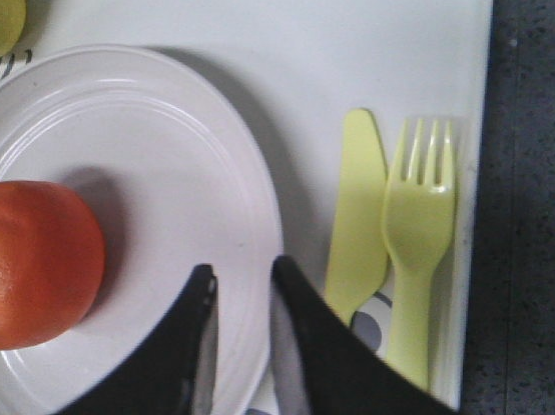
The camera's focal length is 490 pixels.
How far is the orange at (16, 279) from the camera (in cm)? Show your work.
Real span: about 6.5 cm
Edges: (16, 181), (16, 347)
Span in the image = 347 - 181 = 166 px
Distance from the camera = focal length * real span / span in the image = 490 * 6.5 / 166 = 19.2 cm
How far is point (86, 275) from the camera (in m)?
0.20
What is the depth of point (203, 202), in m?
0.23
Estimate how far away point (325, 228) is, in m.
0.20
